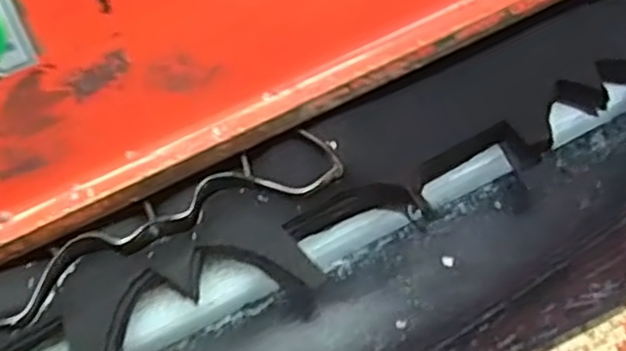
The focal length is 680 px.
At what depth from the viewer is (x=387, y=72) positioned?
0.58 m

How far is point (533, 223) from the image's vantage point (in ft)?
1.99

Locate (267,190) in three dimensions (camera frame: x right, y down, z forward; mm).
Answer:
(-38, 12, 551)

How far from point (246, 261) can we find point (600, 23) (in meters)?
0.39

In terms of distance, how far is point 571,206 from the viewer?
0.62 metres

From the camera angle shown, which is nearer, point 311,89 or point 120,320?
point 120,320

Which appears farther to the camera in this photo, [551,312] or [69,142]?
[551,312]

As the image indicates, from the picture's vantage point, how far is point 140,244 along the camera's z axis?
0.53 m

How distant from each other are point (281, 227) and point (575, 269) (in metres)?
0.23

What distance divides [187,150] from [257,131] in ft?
0.20

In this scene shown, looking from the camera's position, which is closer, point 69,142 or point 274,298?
point 69,142

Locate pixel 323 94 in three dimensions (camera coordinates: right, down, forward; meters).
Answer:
(0.007, -0.067, 0.565)

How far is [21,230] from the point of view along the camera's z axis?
0.48 metres

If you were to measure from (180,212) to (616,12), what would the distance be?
435 millimetres

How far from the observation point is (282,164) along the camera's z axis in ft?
1.85

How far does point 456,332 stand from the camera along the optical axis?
545 millimetres

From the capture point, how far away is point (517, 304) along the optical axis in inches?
21.87

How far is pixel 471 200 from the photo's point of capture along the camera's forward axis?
0.63m

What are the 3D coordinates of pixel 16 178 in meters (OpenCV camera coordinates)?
(-0.219, 0.002, 0.476)

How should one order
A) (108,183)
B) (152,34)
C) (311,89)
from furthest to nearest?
1. (311,89)
2. (108,183)
3. (152,34)

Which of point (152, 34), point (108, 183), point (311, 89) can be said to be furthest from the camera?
point (311, 89)

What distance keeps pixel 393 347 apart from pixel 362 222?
0.331ft

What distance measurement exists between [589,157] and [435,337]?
237mm
